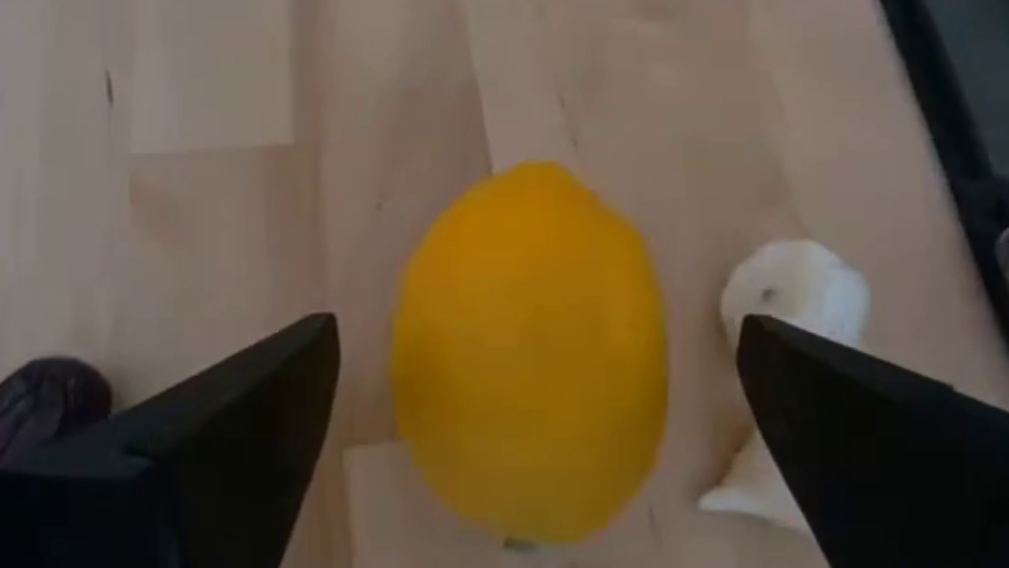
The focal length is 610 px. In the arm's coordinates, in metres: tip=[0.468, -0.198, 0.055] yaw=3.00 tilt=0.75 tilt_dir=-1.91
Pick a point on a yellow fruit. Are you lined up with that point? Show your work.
Yellow fruit: pixel (531, 354)
Where the gripper would land if lowered vertically: (548, 347)
Offset right in the picture ≈ -0.005 m
Offset up in the picture ≈ -0.003 m
Picture right, in the arm's axes = (cos(yaw), sin(yaw)) = (cos(3.00), sin(3.00)) = (-0.990, 0.141)
Picture up, in the arm's axes = (-sin(yaw), cos(yaw)) = (-0.141, -0.990)
Move = offset right × picture right + offset up × picture up = -0.005 × (-0.990, 0.141) + (-0.003) × (-0.141, -0.990) = (0.005, 0.002) m
New position = tip + move = (0.468, -0.198) + (0.005, 0.002) = (0.473, -0.196) m
Length of the move = √(0.005² + 0.002²) = 0.005 m
Lined up (within 0.02 m)? 0.005 < 0.02, so yes
